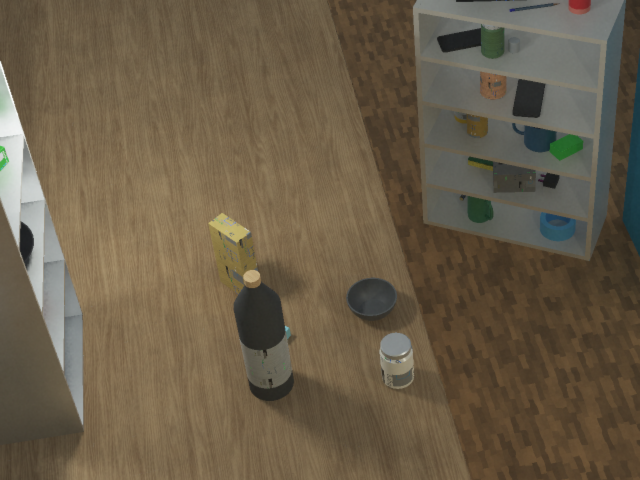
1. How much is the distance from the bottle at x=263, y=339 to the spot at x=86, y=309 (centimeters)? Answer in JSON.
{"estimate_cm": 52}
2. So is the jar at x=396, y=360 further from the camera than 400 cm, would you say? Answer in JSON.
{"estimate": false}
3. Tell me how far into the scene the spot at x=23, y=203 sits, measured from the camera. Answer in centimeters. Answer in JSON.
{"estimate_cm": 257}
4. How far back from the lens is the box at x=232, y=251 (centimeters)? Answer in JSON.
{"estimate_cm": 272}
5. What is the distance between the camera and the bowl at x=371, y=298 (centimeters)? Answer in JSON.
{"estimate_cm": 277}
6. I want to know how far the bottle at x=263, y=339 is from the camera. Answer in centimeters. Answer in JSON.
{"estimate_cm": 249}
